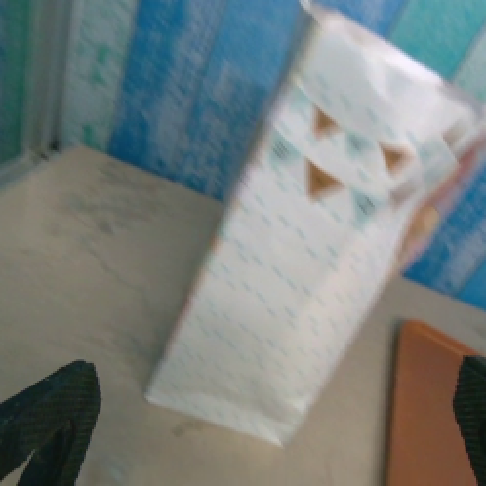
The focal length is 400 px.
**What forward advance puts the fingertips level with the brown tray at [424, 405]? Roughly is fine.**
Approximately 21 cm

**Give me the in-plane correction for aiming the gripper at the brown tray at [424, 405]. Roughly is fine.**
15 cm right, 25 cm down

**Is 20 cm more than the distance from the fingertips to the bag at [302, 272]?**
Yes

